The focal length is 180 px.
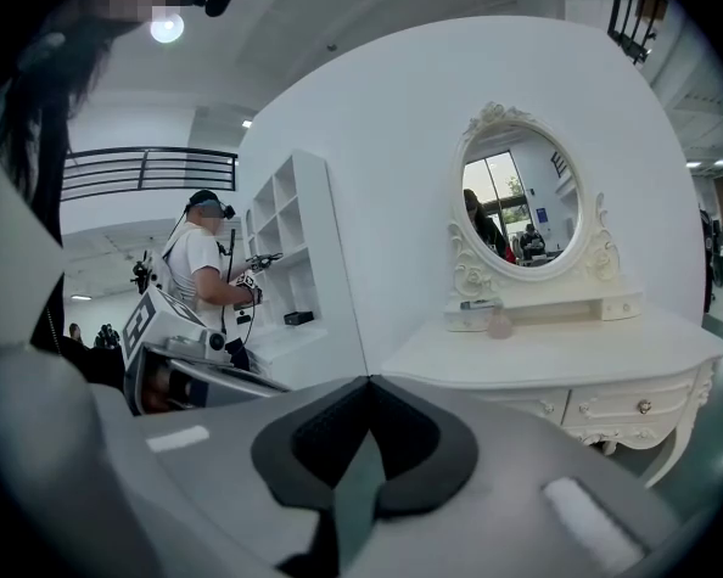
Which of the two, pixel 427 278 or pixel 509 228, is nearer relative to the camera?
pixel 509 228

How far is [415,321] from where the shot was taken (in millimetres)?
900

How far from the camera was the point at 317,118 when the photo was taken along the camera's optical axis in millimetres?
1115

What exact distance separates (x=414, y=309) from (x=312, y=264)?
0.59 m

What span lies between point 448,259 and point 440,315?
0.849 feet

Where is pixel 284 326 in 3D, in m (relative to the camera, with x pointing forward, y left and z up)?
(1.419, 0.623, -0.305)

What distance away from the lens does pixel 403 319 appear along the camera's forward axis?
37.35 inches

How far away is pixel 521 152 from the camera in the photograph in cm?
45.7

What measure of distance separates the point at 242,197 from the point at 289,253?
2190mm

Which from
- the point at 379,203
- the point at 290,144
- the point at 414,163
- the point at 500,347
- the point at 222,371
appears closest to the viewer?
the point at 222,371

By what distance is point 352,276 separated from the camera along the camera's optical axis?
1.15m

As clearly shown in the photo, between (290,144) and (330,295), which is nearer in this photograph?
(330,295)

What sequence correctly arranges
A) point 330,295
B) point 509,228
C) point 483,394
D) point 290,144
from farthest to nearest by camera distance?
point 290,144 → point 330,295 → point 509,228 → point 483,394

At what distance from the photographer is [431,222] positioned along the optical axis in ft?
2.46

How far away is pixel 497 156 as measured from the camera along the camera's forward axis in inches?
20.43

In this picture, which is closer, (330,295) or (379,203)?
(379,203)

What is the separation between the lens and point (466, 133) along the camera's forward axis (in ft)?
1.73

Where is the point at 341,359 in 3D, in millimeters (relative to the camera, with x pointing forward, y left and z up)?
(1064, 122, -422)

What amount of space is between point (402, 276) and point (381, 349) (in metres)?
0.48

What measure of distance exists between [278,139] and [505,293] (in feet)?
7.63

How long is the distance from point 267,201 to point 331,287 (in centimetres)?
103.2

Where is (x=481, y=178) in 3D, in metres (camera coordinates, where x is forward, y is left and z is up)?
(0.582, -0.475, 0.442)

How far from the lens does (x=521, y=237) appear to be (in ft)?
1.79
